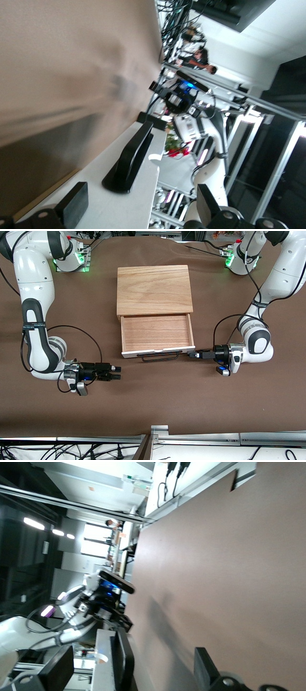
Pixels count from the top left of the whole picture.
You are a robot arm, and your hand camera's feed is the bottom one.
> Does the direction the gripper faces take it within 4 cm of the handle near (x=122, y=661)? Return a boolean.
false
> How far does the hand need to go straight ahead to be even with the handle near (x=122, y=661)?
For the fingertips to be even with the handle near (x=122, y=661), the arm must advance 2.6 in.
